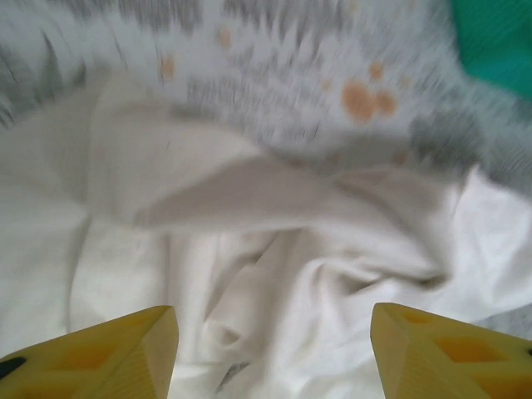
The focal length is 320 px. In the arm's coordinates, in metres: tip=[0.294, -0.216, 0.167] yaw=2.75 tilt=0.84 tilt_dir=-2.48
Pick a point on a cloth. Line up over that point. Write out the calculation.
Cloth: pixel (137, 205)
Spot straight below the gripper: (170, 299)
Gap right in the picture ≈ -0.026 m
Gap up in the picture ≈ 0.064 m
Picture right, in the arm's axes = (cos(yaw), sin(yaw)) = (cos(2.75), sin(2.75)) = (-0.924, 0.382)
Picture up, in the arm's axes = (-sin(yaw), cos(yaw)) = (-0.382, -0.924)
Move = gap right · picture right + gap up · picture up = -0.026 · (-0.924, 0.382) + 0.064 · (-0.382, -0.924) = (0.000, -0.069) m
New position = tip + move = (0.294, -0.216) + (0.000, -0.069) = (0.294, -0.285) m
Distance to move = √(0.000² + (-0.069)²) = 0.069 m
Lined up before the move (within 0.02 m)? 0.069 ≥ 0.02, so no
